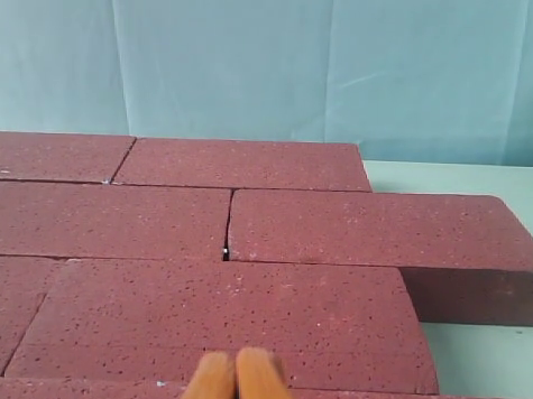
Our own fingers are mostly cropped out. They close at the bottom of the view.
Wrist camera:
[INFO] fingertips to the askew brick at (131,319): 23.1 cm.
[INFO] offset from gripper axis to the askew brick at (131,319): Left 6.4 cm and down 9.0 cm.
